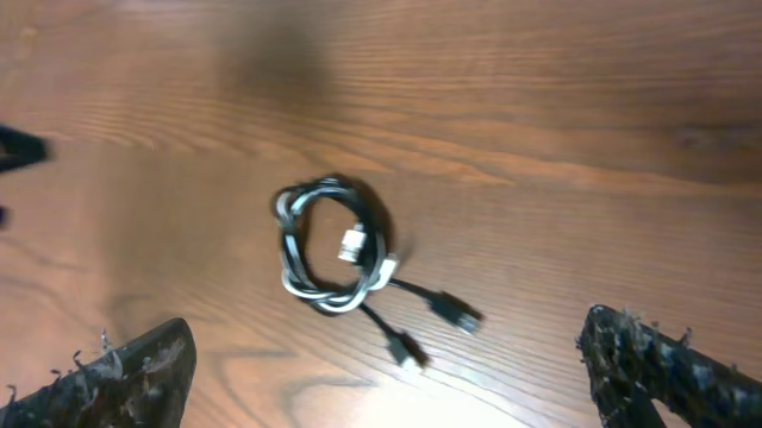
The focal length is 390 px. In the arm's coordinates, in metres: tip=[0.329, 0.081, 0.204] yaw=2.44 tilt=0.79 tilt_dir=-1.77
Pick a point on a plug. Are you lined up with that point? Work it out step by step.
Plug: pixel (448, 307)
Spot straight below the gripper: (506, 326)
Offset right in the picture ≈ -0.041 m
Offset up in the picture ≈ 0.013 m
Picture right, in the arm's axes = (cos(yaw), sin(yaw)) = (cos(2.44), sin(2.44)) = (-0.764, 0.645)
Picture up, in the arm's axes = (-sin(yaw), cos(yaw)) = (-0.645, -0.764)
Move = offset right * picture right + offset up * picture up = -0.041 * (-0.764, 0.645) + 0.013 * (-0.645, -0.764) = (0.023, -0.036) m
New position = tip + move = (0.329, 0.081) + (0.023, -0.036) = (0.352, 0.045) m
Length of the move = sqrt(0.023^2 + (-0.036)^2) = 0.043 m
Lined up (within 0.02 m)? 0.043 >= 0.02, so no
